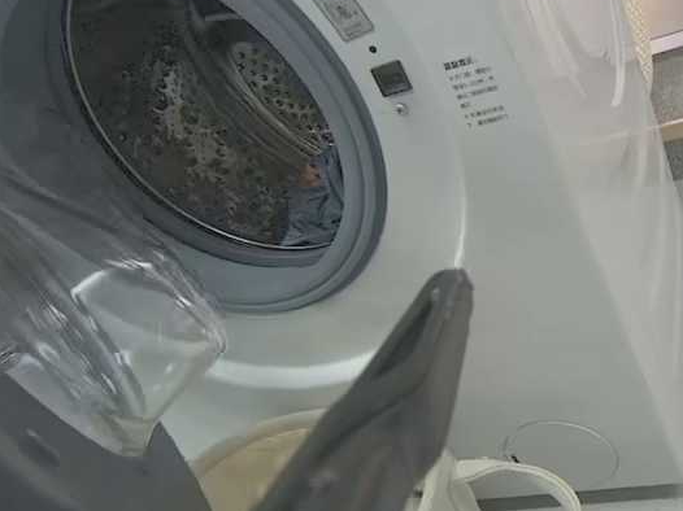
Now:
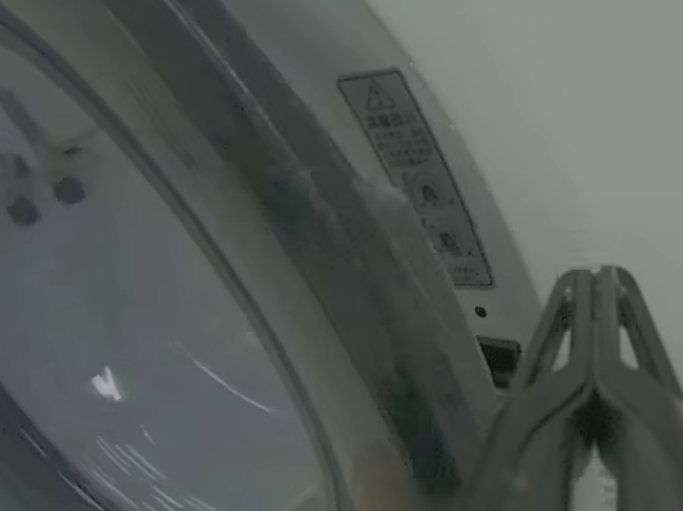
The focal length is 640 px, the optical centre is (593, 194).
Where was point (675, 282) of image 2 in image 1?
out of view
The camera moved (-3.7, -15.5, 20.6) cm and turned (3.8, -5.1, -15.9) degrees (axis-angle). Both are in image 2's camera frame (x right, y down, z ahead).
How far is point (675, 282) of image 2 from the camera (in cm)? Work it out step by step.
Match in image 1: out of view, so can't triangulate
Estimated depth: about 18.9 cm
